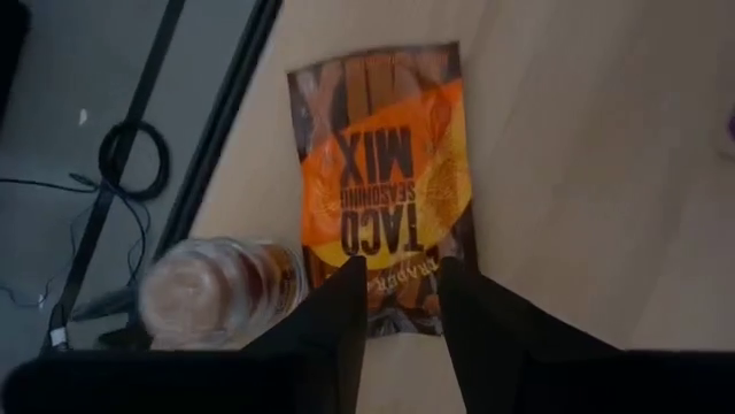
how far away is the point at [163, 67] from the camera in this shot
a: 275 mm
b: 125 mm
c: 604 mm
d: 1328 mm
d: 1328 mm
how far away is the point at [163, 171] from the camera in this shot
a: 5032 mm
b: 1299 mm
c: 2040 mm
d: 3204 mm
b: 1299 mm
how far away is the point at [517, 358] from the camera in this shot
a: 62 mm
b: 89 mm
a: 62 mm
how far away is the point at [702, 184] from the camera in this shot
a: 1117 mm
b: 266 mm
c: 545 mm
b: 266 mm
